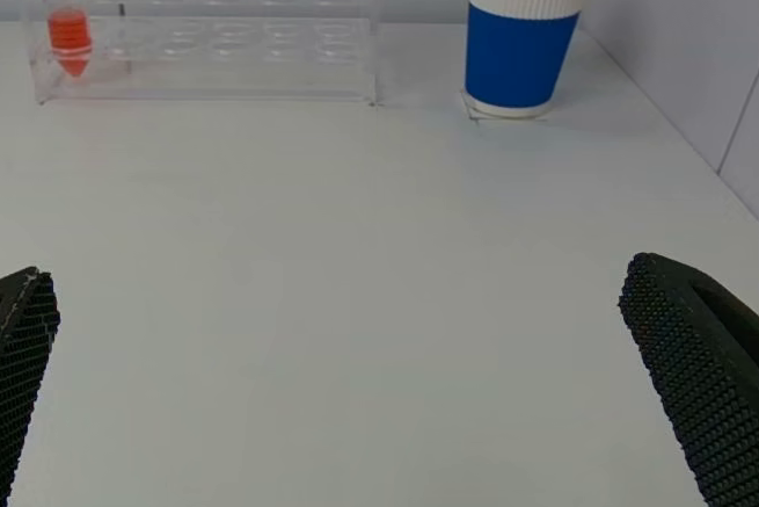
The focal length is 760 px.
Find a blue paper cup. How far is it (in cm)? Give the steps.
Position in the image: (525, 12)
Endpoints: (468, 30), (572, 35)
Apparent size = √((572 - 468)² + (35 - 30)²) = 104 px
Real size ≈ 6.4 cm
Depth = focal length · real size / apparent size = 760 · 6.4 / 104 = 46.8 cm
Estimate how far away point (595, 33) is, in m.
0.627
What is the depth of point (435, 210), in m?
0.414
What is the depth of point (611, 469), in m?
0.274
